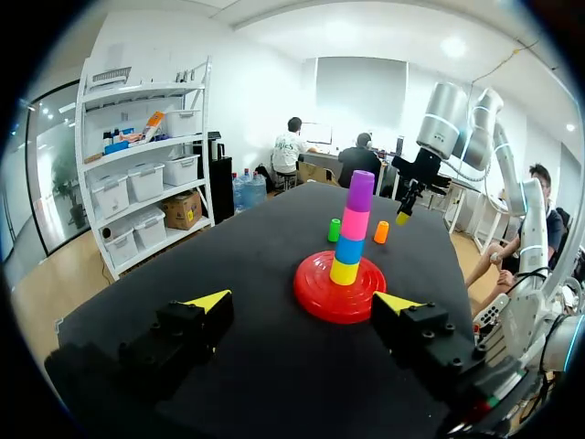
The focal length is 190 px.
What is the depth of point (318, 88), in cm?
279.6
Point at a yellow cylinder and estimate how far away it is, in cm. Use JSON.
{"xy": [344, 273], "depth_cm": 30.6}
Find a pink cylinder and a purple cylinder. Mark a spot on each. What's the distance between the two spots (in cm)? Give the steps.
Pink cylinder: at (354, 224), depth ~ 26.5 cm
Purple cylinder: at (360, 196), depth ~ 24.7 cm
Offset across the image ~ 3.8 cm
Depth offset = 26.5 - 24.7 = 1.8 cm
Distance = sqrt(offset across the image**2 + depth offset**2) = sqrt(3.8**2 + 1.8**2) = 4.2 cm
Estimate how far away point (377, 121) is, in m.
2.63
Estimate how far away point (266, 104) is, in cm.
240.3
